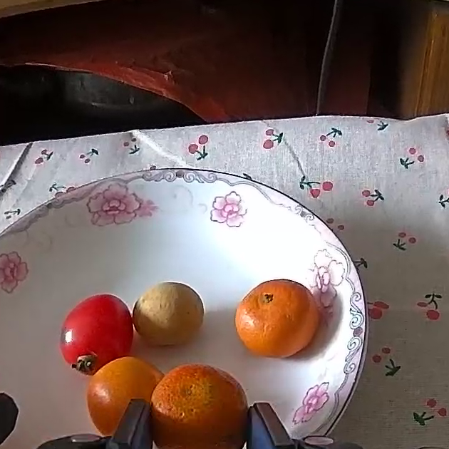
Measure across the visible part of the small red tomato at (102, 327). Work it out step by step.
Actual size ≈ 3.3 cm
Endpoints: (61, 350), (130, 313)
Size in pixels = √((130 - 61)² + (350 - 313)²) = 78 px
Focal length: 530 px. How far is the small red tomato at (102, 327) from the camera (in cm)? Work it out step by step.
Depth = focal length × actual size / size in pixels = 530 × 3.3 / 78 = 22.4 cm
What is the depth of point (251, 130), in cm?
31.7
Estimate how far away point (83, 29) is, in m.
0.398
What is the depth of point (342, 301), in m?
0.208
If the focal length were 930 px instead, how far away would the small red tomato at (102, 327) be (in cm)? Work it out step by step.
Depth = focal length × actual size / size in pixels = 930 × 3.3 / 78 = 39.3 cm
